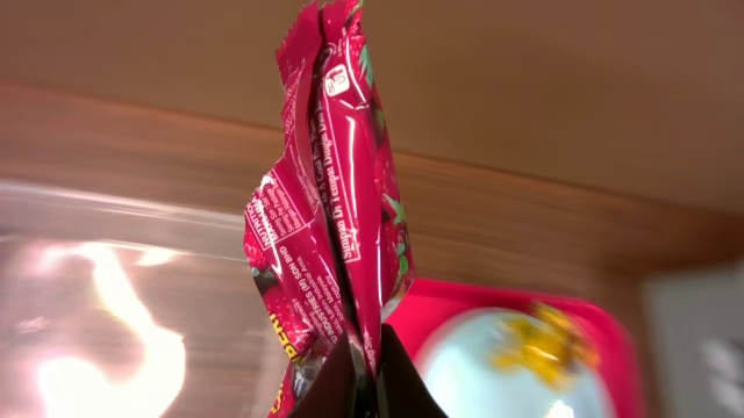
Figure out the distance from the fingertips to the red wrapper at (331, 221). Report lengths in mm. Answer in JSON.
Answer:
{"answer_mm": 34}
